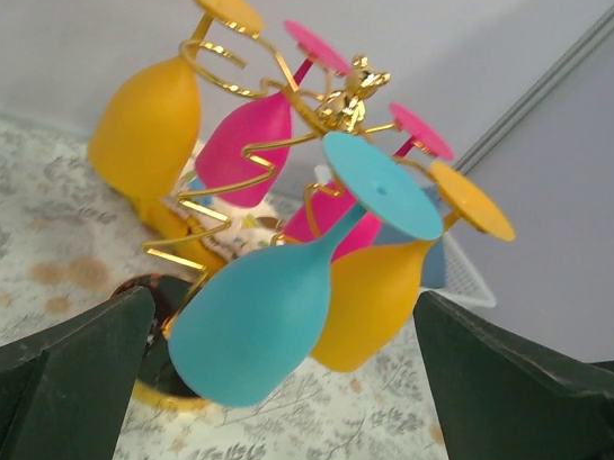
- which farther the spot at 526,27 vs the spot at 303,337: The spot at 526,27
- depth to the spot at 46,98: 570 mm
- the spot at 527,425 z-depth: 81 mm
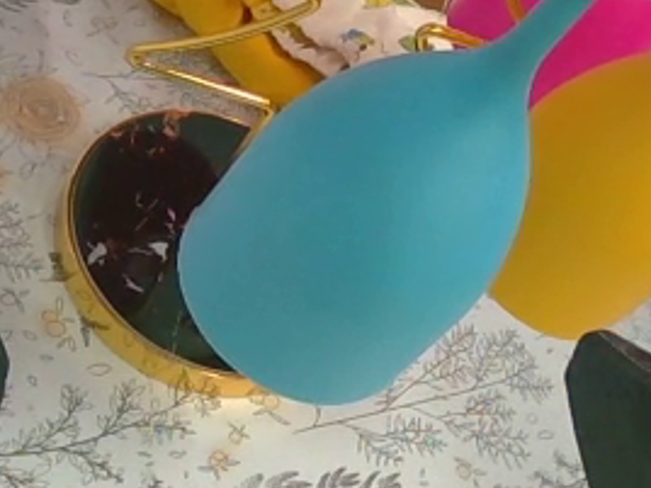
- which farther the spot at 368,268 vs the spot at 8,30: The spot at 8,30
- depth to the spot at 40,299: 420 mm
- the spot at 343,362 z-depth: 262 mm
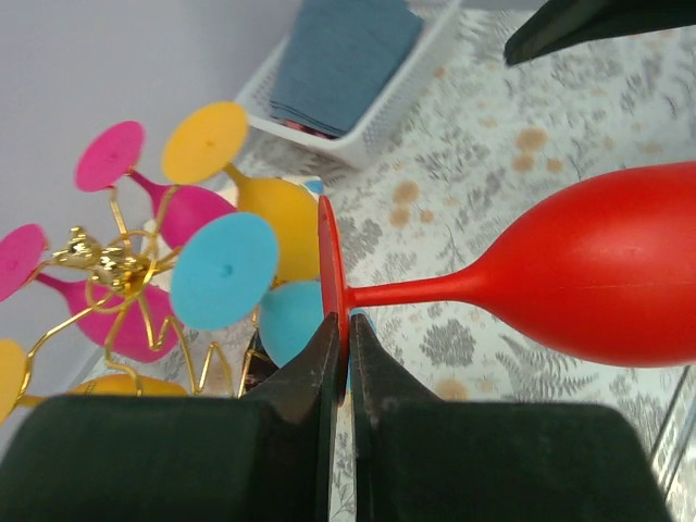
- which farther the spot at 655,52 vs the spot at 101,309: The spot at 655,52
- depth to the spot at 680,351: 134 mm
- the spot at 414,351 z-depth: 499 mm
